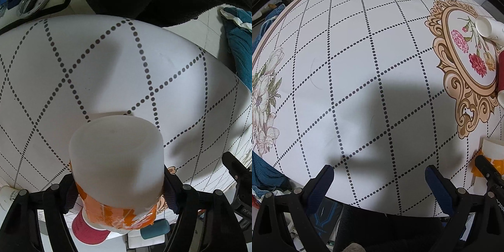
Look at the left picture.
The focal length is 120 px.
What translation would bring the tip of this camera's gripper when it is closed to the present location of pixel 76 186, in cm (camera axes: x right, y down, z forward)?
(-3.5, 0.7, -4.5)

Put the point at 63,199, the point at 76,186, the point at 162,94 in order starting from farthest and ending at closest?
the point at 162,94 > the point at 76,186 > the point at 63,199

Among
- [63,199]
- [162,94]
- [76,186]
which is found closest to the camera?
[63,199]

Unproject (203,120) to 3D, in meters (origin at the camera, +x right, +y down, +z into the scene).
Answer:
(0.095, -0.007, 0.125)

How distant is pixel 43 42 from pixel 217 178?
0.418m

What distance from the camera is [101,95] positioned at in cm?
9.9

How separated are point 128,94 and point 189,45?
7.5cm

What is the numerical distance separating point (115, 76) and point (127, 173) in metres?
0.073

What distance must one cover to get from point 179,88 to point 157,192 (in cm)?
9.2

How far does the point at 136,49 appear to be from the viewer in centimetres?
8.1

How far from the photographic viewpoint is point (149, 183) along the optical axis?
0.073m

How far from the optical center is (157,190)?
3.13 inches

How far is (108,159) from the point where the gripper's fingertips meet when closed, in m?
0.063

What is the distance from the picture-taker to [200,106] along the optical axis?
114 mm

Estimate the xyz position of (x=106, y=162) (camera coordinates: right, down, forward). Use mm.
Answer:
(-12, 22, 68)

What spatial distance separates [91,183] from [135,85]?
3.26 inches

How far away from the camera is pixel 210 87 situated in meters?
0.101

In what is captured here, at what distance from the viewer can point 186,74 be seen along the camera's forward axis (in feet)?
0.309

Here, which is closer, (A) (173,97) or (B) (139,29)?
(B) (139,29)

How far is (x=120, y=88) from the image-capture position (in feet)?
0.319

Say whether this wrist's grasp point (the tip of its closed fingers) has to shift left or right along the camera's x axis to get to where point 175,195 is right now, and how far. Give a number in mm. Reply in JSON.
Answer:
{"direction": "right", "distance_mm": 39}

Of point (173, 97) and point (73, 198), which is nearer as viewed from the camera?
point (73, 198)

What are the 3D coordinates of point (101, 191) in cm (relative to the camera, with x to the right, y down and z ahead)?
(-1.6, 4.3, 6.8)

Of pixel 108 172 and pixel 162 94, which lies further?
pixel 162 94

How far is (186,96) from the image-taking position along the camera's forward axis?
0.107 metres
